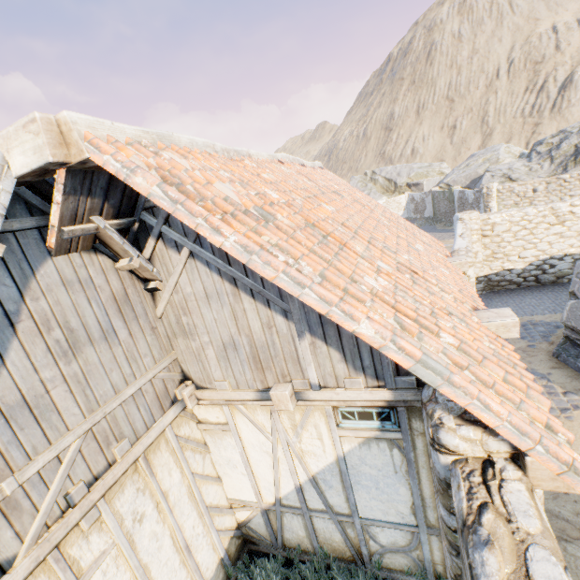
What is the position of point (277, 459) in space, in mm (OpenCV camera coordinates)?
(-166, 2260, 3975)

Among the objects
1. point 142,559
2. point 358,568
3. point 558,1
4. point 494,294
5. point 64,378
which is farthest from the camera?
point 558,1

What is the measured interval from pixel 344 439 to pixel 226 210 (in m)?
2.89

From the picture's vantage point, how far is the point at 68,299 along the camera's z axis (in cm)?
276

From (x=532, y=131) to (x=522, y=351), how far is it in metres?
52.2

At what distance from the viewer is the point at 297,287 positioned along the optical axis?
6.64ft

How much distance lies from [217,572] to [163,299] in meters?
4.00

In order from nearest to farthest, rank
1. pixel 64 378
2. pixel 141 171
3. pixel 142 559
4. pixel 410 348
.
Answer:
pixel 410 348
pixel 141 171
pixel 64 378
pixel 142 559

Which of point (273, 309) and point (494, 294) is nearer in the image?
point (273, 309)

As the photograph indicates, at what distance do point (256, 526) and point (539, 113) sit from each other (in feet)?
204

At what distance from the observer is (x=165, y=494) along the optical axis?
11.9ft

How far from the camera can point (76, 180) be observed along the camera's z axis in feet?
7.97

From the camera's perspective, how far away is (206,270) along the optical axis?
3248mm

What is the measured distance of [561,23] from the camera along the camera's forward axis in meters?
51.5

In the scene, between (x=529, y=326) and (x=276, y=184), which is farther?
(x=529, y=326)

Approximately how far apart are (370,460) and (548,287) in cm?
1147

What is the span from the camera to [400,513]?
3.63m

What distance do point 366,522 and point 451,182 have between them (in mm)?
34245

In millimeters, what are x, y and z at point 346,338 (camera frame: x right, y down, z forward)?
(555, 470, 2918)

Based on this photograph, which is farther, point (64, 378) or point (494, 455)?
point (64, 378)

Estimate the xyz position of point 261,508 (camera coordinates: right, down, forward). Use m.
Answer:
(-0.42, 3.23, 4.42)

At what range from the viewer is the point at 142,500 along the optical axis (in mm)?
3357

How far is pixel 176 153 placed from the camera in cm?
285
